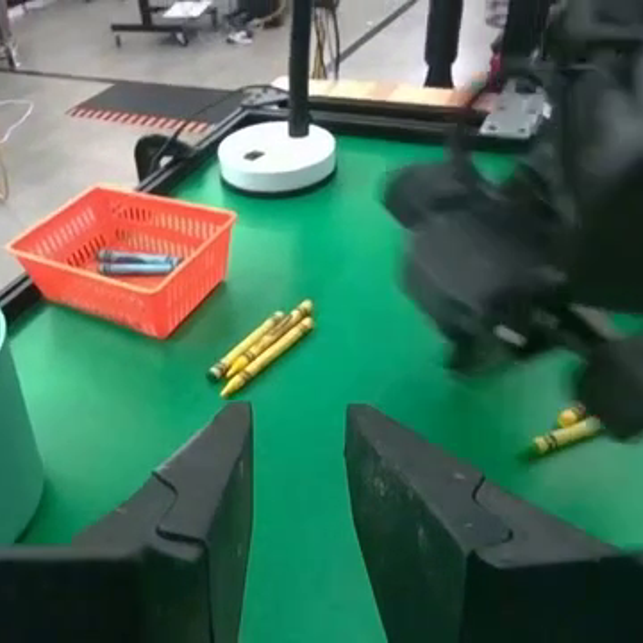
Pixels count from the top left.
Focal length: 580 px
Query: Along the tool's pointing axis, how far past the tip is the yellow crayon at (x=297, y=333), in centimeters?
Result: 29 centimeters.
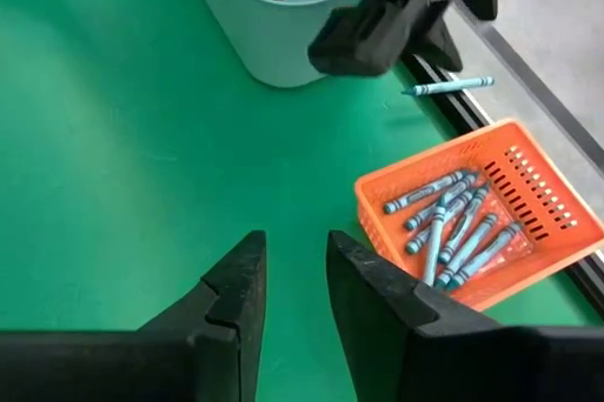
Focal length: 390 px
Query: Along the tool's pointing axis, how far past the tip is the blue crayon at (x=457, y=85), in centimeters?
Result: 28 centimeters.
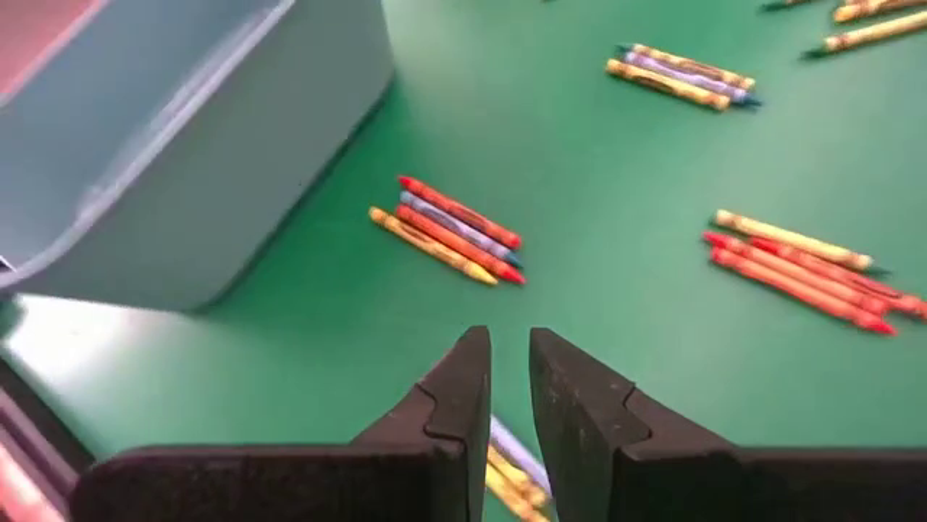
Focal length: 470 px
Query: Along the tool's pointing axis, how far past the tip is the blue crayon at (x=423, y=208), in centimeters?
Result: 20 centimeters.
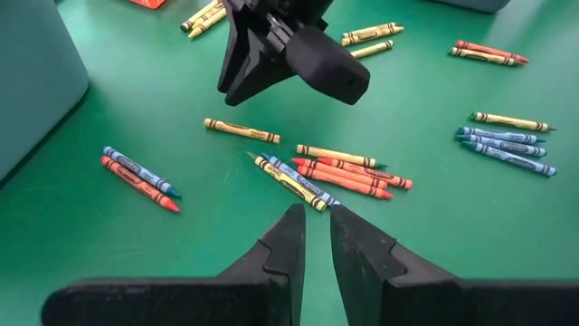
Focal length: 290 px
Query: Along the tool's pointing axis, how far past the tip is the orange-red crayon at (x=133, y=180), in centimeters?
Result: 14 centimeters.
